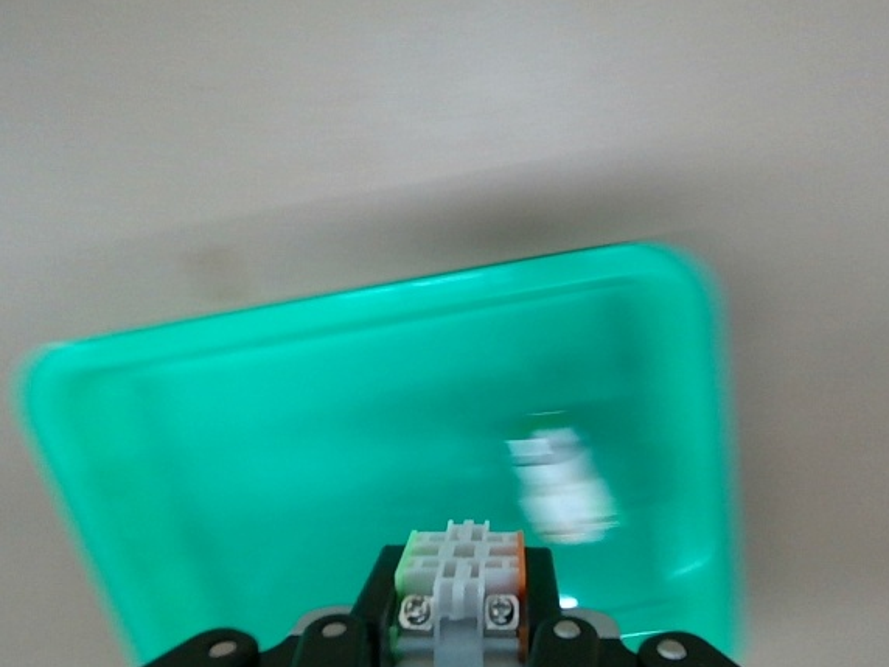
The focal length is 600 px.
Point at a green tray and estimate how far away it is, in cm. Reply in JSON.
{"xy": [237, 459], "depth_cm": 32.9}
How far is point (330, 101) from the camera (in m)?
0.269
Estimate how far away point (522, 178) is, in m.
0.280
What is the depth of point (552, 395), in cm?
31.7
